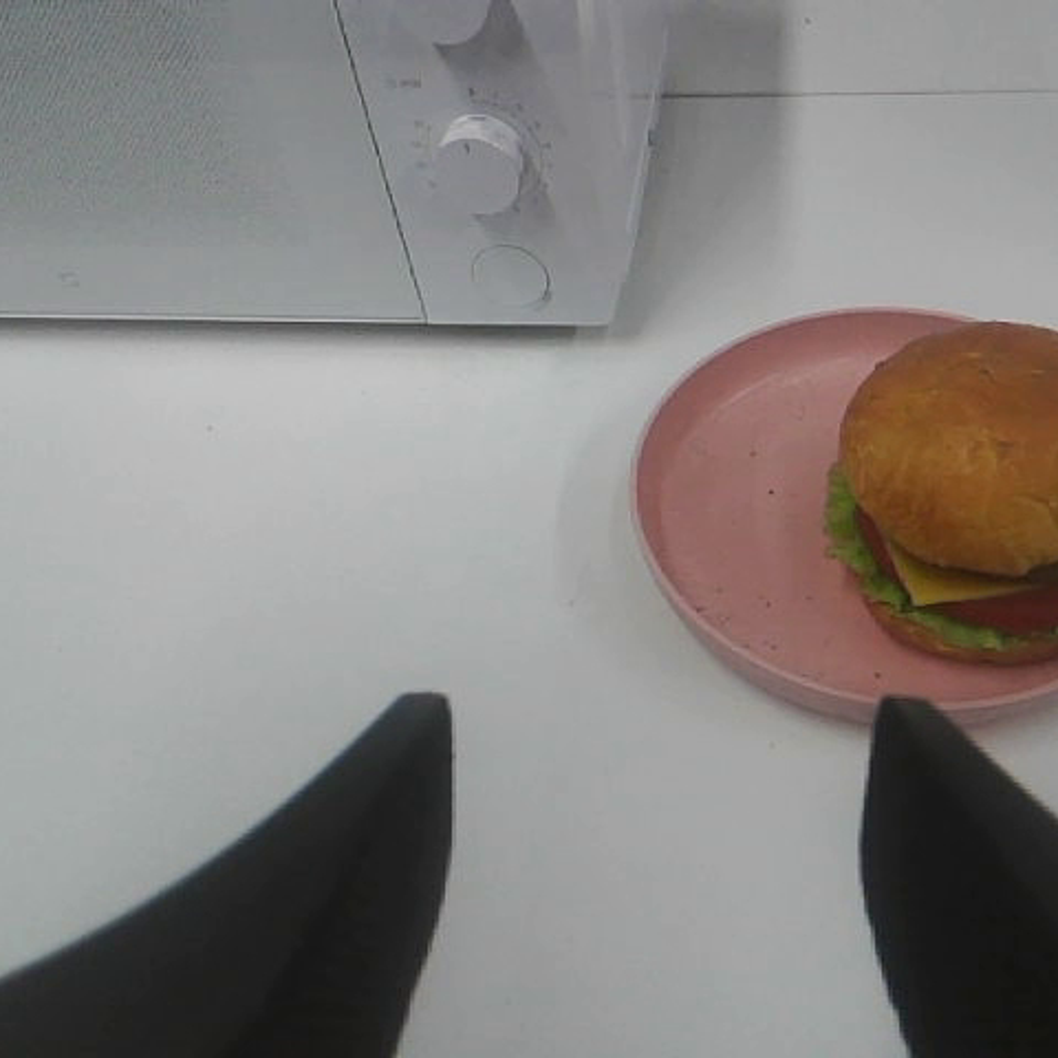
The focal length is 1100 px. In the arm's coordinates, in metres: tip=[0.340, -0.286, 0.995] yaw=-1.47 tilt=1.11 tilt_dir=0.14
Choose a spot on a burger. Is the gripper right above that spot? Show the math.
Burger: at (997, 488)
Going straight down, the gripper lands: below the picture
Gap right in the picture ≈ 0.098 m
Gap up in the picture ≈ 0.170 m
Picture right, in the arm's axes = (cos(yaw), sin(yaw)) = (cos(-1.47), sin(-1.47)) = (0.101, -0.995)
Picture up, in the arm's axes = (-sin(yaw), cos(yaw)) = (0.995, 0.101)
Move = gap right · picture right + gap up · picture up = 0.098 · (0.101, -0.995) + 0.170 · (0.995, 0.101) = (0.179, -0.080) m
Target = tip + move = (0.340, -0.286) + (0.179, -0.080) = (0.519, -0.366) m
Distance to move = √(0.179² + (-0.080)²) = 0.196 m
Lined up (within 0.02 m)? 0.196 ≥ 0.02, so no
